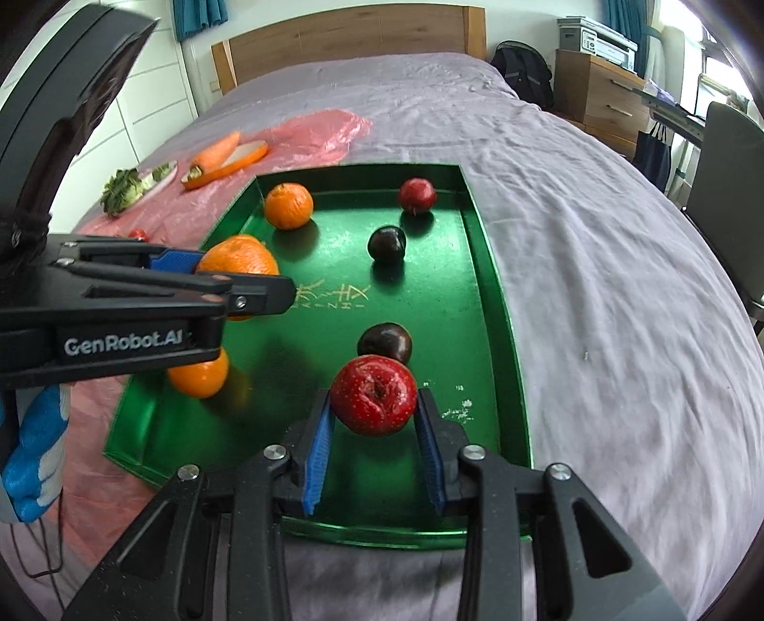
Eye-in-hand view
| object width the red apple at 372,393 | 0.03 meters |
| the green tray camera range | 0.19 meters |
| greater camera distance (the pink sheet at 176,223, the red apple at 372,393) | The pink sheet |
